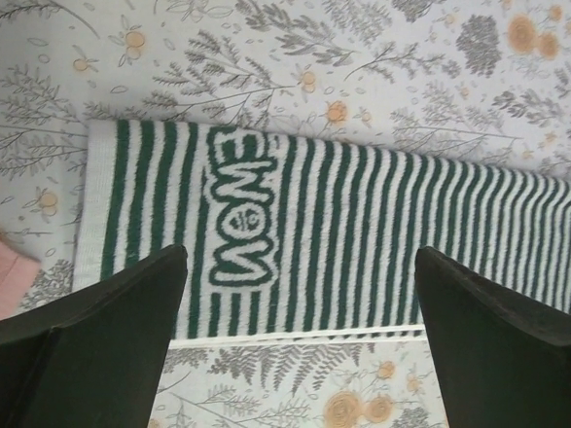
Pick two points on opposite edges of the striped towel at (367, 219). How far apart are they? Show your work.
Actual size ≈ 16.9 cm
Endpoints: (356, 333), (375, 149)
Size in the image = √((375 − 356)² + (333 − 149)²) = 185 px
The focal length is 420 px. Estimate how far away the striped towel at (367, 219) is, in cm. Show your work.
Depth = focal length × actual size ÷ size in the image = 420 × 16.9 ÷ 185 = 38.4 cm
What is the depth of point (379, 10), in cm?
38.0
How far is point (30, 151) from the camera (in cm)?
28.5
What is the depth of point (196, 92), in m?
0.33
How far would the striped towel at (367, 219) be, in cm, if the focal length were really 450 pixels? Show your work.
Depth = focal length × actual size ÷ size in the image = 450 × 16.9 ÷ 185 = 41.1 cm
